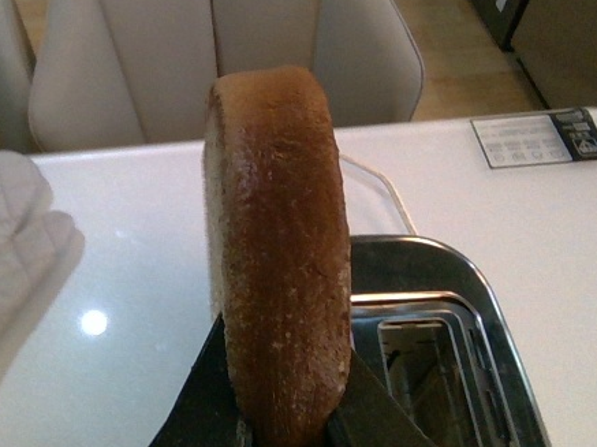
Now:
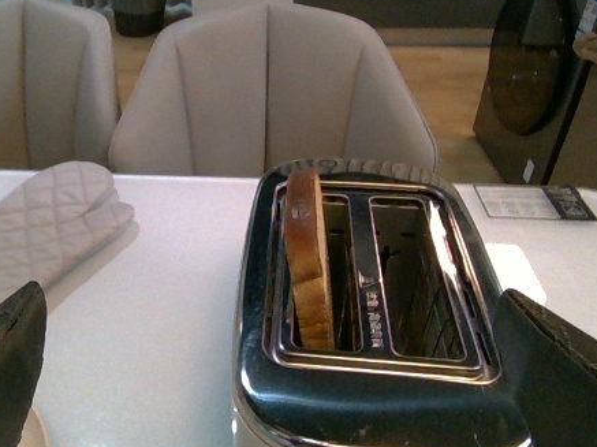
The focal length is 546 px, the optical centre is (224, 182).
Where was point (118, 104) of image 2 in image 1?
[27, 44]
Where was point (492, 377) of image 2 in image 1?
out of view
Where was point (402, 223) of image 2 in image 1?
[418, 336]
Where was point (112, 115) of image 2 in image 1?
[23, 64]
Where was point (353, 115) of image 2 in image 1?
[320, 26]
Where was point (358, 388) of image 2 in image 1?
out of view
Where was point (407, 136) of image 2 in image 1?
[389, 54]
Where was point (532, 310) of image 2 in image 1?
on the gripper
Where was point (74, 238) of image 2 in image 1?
[6, 283]
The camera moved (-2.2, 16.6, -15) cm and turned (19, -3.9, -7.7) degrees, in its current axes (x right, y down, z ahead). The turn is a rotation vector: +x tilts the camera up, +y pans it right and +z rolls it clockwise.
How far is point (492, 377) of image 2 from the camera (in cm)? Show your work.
Match in image 1: out of view, so can't triangulate
Depth by eye ≈ 26.7 cm
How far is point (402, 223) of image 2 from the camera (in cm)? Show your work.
Match in image 1: (418, 336)
Lens distortion: small
Corrected for the turn = (418, 336) rotated by (-19, 3.9, 7.7) degrees = (460, 604)
Parallax in y = 604 - 223 = 381 px
Pixels from centre = 604 - 182 = 422 px
Depth = (focal length * move down - pixels from centre * move ahead) / parallax = (546 * 16.6 - 422 * (-15)) / 381 = (9063.6 - (-6330)) / 381 = 15393.6 / 381 = 40.4 cm
